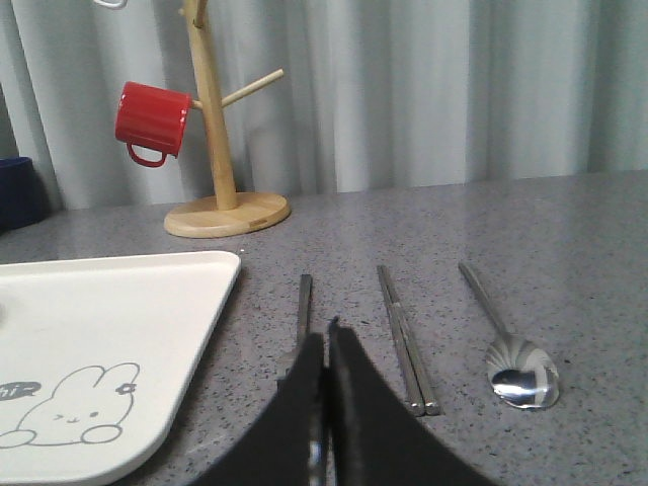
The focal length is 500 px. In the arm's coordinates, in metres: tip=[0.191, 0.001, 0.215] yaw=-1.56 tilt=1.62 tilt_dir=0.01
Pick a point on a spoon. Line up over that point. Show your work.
Spoon: pixel (522, 374)
Spot straight below the gripper: below the picture
Error right in the picture ≈ 0.094 m
Error up in the picture ≈ 0.138 m
Picture right, in the arm's axes = (cos(yaw), sin(yaw)) = (cos(-1.56), sin(-1.56)) = (0.011, -1.000)
Picture up, in the arm's axes = (-sin(yaw), cos(yaw)) = (1.000, 0.011)
Move = error right × picture right + error up × picture up = 0.094 × (0.011, -1.000) + 0.138 × (1.000, 0.011) = (0.139, -0.092) m
Goal = tip + move = (0.191, 0.001) + (0.139, -0.092) = (0.330, -0.091) m
Distance to move = √(0.139² + (-0.092)²) = 0.167 m
Lined up already (within 0.02 m)? 0.167 ≥ 0.02, so no
